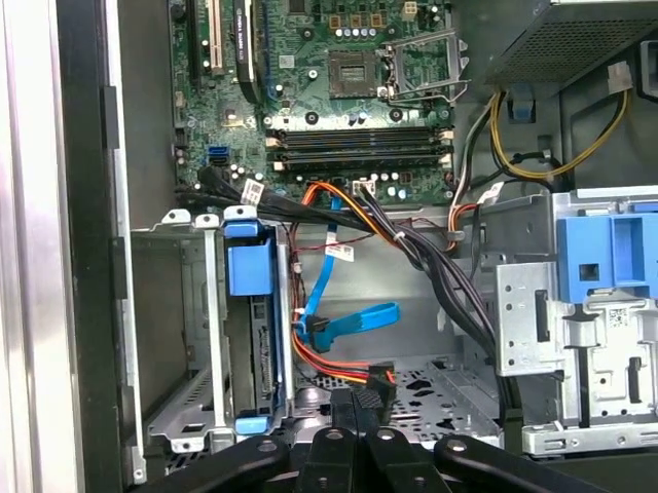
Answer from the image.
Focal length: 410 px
The estimated depth of the disk at (252, 329) from the camera is 225 millimeters.
Given the surface at (90, 446) and the surface at (303, 133), the farther one from the lens is the surface at (303, 133).
Of the surface at (253, 407) and the surface at (29, 196), the one with the larger depth is the surface at (29, 196).
The cage at (190, 340) lies at roughly 368 millimeters from the camera.
The camera is separated from the surface at (317, 150) by 354 millimeters.
The Euclidean distance from the cage at (190, 340) to the disk at (252, 329) measures 169 millimeters.
From the viewpoint of this photo, the surface at (326, 51) is 359 millimeters away.
